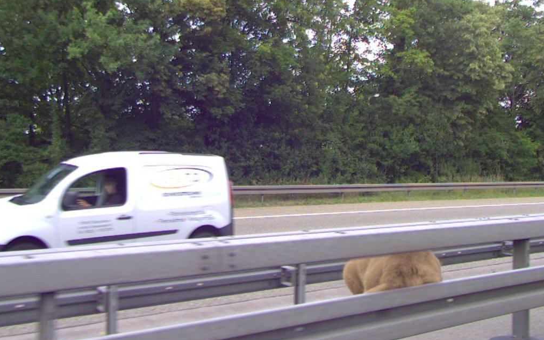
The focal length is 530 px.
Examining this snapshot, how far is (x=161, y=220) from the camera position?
7.84 metres

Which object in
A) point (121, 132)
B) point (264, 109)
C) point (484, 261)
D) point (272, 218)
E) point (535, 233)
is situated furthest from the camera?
point (264, 109)

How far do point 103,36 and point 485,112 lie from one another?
26555mm

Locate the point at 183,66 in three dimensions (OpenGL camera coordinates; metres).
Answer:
(-3.61, 4.00, -21.02)

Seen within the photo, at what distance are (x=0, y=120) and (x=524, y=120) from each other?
35.1 meters

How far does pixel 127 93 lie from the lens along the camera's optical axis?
18823 millimetres

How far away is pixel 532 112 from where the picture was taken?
3697cm

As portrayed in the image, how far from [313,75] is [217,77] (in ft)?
17.1

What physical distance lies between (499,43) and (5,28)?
28154 millimetres

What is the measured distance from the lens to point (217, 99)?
19974 mm

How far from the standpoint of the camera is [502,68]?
28.7m

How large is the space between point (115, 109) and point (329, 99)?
11002mm

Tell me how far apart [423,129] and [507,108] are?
44.3 feet

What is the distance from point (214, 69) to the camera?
19.6 m

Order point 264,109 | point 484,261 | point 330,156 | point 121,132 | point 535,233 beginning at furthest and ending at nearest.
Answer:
point 330,156 > point 264,109 > point 121,132 > point 484,261 > point 535,233

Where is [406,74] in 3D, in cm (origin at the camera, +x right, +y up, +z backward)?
(705, 485, -2872)

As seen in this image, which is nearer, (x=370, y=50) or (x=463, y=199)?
(x=463, y=199)

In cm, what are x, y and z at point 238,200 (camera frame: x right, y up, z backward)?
(-56, -48, -865)

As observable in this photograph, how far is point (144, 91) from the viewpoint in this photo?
68.8 ft

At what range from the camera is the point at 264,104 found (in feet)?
74.5

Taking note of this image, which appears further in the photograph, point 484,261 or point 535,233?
point 484,261

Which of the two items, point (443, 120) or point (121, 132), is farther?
point (443, 120)

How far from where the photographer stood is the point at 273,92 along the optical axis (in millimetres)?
21227
